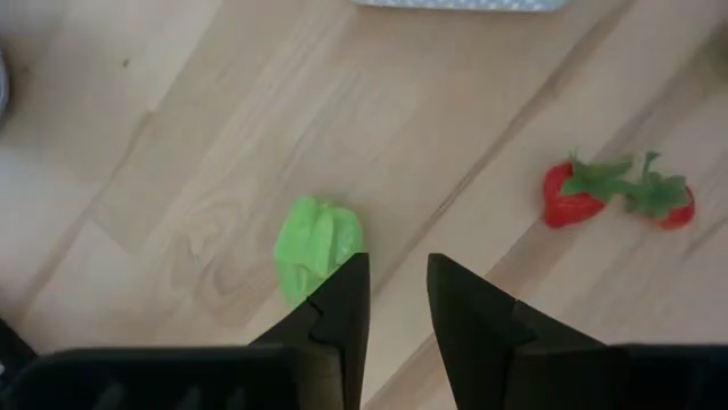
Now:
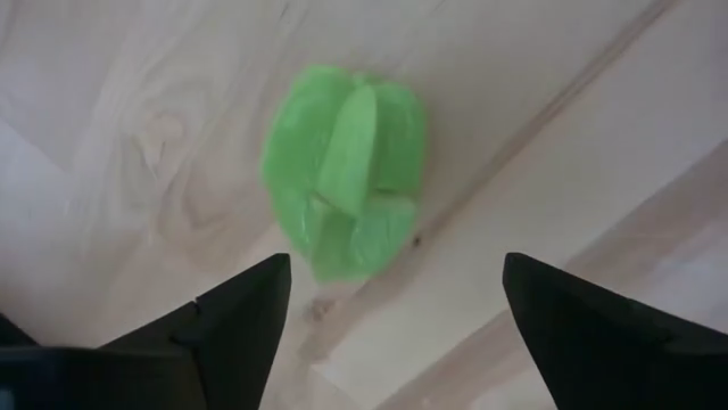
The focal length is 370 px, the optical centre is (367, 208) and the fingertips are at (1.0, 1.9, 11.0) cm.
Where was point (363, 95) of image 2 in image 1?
[326, 214]
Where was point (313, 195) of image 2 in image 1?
[301, 268]
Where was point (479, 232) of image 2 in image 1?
[404, 289]
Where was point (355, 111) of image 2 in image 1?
[322, 222]
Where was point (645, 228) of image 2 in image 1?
[497, 282]
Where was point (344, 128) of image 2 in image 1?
[317, 231]
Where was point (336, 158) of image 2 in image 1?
[313, 248]
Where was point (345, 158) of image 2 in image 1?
[318, 248]
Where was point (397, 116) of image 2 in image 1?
[344, 225]
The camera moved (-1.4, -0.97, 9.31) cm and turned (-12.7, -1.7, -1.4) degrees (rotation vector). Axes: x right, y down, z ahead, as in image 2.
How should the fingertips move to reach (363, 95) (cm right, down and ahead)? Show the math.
Same point in image 1: (326, 214)
Lens distortion: small
Without the rotation = (326, 214) rotated by (12.7, 1.7, 1.4) degrees = (337, 130)
Shift in y = 130 − 95 = 35 px
Pixels from centre = 130 − 208 = -78 px
Depth = (focal length × move down − pixels from centre × move ahead) ÷ shift = (370 × (-0.97) − (-78) × 9.31) ÷ 35 = (-358.9 − (-726.18)) ÷ 35 = 367.28 ÷ 35 = 10.5 cm
Right of the camera = (x − centre x) × depth ÷ focal length = (363 − 367) × 10.5 ÷ 370 = -0.1 cm
Down from the camera = (y − centre y) × depth ÷ focal length = (95 − 208) × 10.5 ÷ 370 = -3.2 cm
From the fingertips = (right, down, depth) − fingertips = (-0.1, -3.2, 10.5) − (1.0, 1.9, 11.0) = (-1.1, -5.1, -0.5) cm
Would closing now pinch that exact spot? no
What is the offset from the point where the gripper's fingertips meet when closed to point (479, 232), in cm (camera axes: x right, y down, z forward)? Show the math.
Same point in image 1: (404, 289)
Lens distortion: small
Without the rotation = (404, 289) rotated by (12.7, 1.7, 1.4) degrees = (413, 207)
Shift in x = 413 − 479 = -66 px
Pixels from centre = 413 − 367 = 46 px
Depth = (focal length × move right − pixels from centre × move ahead) ÷ shift = (370 × (-1.4) − 46 × 9.31) ÷ (-66) = (-518 − 428.26) ÷ (-66) = -946.26 ÷ (-66) = 14.3 cm
Right of the camera = (x − centre x) × depth ÷ focal length = (479 − 367) × 14.3 ÷ 370 = 4.3 cm
Down from the camera = (y − centre y) × depth ÷ focal length = (232 − 208) × 14.3 ÷ 370 = 0.9 cm
From the fingertips = (right, down, depth) − fingertips = (4.3, 0.9, 14.3) − (1.0, 1.9, 11.0) = (3.3, -1.0, 3.3) cm
Would closing now pinch that exact spot? no
